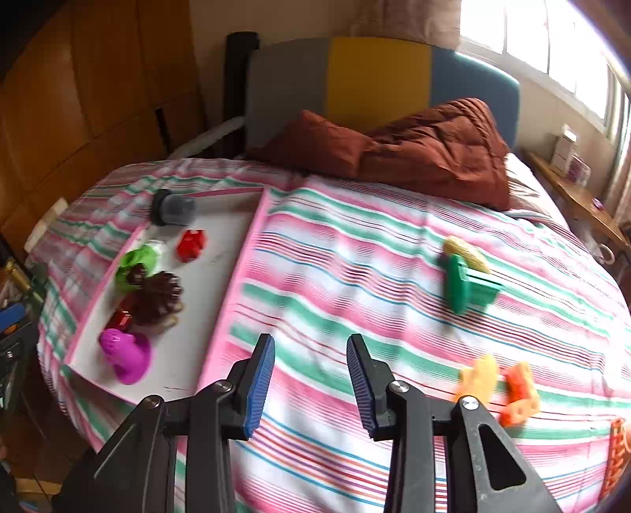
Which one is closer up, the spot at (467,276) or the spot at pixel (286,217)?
spot at (467,276)
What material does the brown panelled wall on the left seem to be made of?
Wood
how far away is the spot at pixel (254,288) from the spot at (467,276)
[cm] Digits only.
22.2
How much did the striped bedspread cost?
Can't tell from the photo
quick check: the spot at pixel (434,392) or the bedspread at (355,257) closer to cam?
spot at pixel (434,392)
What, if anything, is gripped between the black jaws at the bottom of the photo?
Nothing
